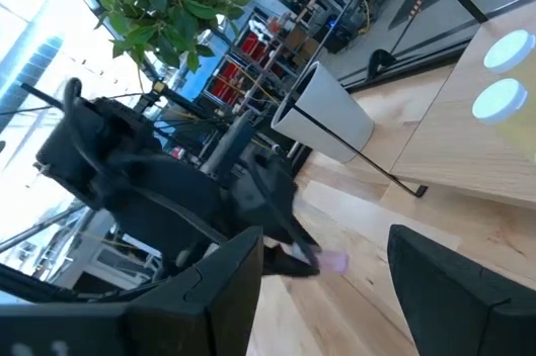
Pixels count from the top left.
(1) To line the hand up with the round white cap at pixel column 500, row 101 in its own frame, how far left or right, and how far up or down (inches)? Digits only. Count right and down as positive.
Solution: (4.0, -1.4)
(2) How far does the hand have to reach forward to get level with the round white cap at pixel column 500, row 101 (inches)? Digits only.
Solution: 3.5
